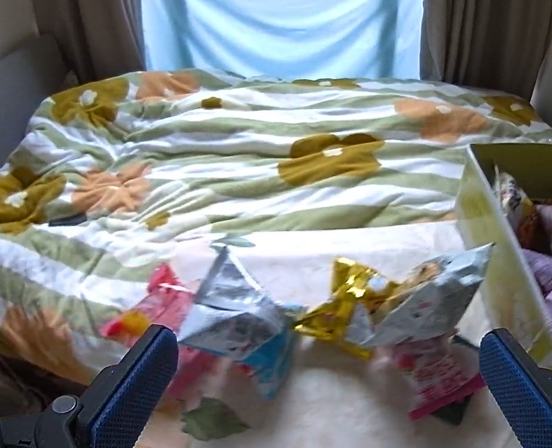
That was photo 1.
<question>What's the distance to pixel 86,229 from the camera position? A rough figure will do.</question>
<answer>It's 83 cm away.</answer>
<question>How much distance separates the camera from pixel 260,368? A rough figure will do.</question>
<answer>It's about 33 cm away.</answer>
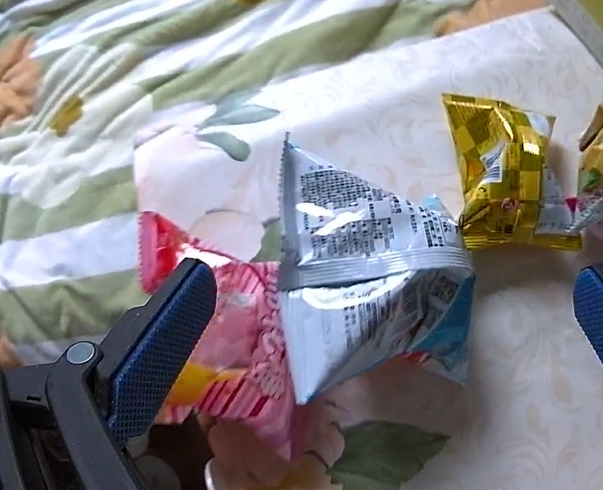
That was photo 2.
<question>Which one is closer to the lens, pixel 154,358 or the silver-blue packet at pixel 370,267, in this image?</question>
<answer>The closer one is pixel 154,358.</answer>
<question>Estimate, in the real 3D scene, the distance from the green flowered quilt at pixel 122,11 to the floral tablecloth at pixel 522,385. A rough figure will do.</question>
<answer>The distance is about 75 cm.</answer>
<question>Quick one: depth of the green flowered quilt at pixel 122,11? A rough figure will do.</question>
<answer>61 cm, roughly.</answer>
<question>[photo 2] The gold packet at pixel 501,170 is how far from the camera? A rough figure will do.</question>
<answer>Its depth is about 22 cm.</answer>
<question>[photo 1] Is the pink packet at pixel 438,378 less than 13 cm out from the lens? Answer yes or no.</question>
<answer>no</answer>
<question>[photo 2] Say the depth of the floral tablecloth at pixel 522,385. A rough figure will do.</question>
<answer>It's 23 cm away.</answer>
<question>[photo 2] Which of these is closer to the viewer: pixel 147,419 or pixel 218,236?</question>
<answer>Going with pixel 147,419.</answer>
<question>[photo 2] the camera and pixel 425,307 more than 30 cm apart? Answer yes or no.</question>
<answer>no</answer>
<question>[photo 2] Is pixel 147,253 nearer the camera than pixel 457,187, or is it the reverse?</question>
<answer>Going with pixel 147,253.</answer>
